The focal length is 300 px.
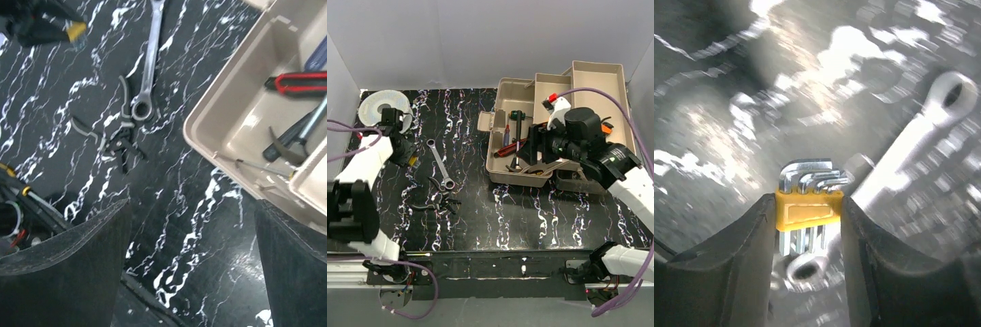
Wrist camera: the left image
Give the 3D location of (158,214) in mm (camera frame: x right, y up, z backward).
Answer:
(-7, -78, -453)

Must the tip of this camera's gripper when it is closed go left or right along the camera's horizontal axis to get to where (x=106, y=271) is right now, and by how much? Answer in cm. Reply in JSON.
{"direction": "left", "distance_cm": 2.9}

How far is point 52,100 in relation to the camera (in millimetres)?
588

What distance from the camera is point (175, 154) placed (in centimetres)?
45.4

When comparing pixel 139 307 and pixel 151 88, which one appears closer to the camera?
pixel 139 307

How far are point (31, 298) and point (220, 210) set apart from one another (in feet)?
1.20

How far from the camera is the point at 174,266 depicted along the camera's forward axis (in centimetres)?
42.9

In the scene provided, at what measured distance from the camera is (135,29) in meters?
0.52

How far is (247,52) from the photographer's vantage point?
12.78 inches

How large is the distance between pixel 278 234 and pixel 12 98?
2.166ft

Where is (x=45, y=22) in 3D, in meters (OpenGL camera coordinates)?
(-0.156, 0.188, -0.413)

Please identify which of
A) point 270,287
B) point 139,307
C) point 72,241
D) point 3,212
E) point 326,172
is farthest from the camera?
point 3,212

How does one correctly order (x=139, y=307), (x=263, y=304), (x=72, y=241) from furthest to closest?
(x=139, y=307) → (x=263, y=304) → (x=72, y=241)

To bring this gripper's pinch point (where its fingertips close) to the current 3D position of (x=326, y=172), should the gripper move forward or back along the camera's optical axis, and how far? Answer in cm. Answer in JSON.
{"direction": "forward", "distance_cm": 9.4}

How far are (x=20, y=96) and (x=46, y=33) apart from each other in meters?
0.24

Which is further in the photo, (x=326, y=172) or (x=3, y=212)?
(x=3, y=212)

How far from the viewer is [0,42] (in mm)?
685

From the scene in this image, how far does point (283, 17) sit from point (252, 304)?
34.8 cm

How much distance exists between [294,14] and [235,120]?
14.7cm

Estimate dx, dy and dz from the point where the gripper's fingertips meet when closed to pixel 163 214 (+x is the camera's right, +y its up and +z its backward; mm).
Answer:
(-7, -59, -299)

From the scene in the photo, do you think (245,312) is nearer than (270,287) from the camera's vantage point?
No

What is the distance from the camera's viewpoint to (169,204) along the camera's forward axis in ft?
1.47

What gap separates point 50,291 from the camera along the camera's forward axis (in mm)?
70

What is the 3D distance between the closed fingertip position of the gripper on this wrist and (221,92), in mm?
219

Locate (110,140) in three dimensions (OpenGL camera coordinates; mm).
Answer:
(-86, 38, -507)

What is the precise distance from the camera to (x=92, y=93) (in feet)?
1.79

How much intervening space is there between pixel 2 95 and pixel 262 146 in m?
0.55
